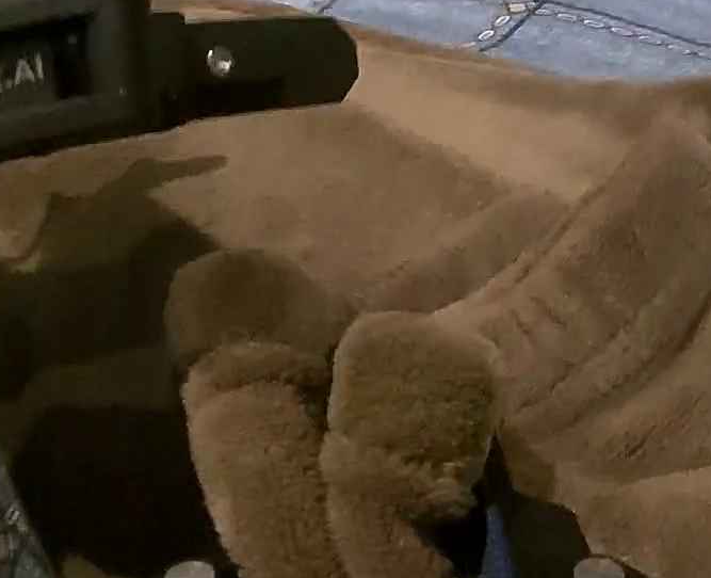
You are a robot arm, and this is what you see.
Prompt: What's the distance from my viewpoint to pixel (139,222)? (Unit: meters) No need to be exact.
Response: about 0.22 m

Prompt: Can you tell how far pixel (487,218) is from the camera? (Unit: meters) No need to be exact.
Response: about 0.18 m

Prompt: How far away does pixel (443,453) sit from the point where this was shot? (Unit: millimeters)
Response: about 91 mm

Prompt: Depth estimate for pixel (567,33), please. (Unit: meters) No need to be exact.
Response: about 0.32 m

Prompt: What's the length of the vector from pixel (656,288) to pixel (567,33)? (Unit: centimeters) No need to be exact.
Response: about 24 cm

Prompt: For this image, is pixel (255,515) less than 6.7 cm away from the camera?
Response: no

